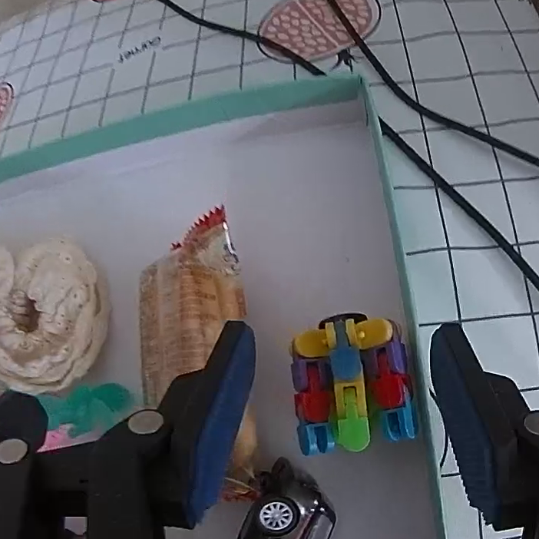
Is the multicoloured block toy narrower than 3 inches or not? yes
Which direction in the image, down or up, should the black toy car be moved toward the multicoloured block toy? up
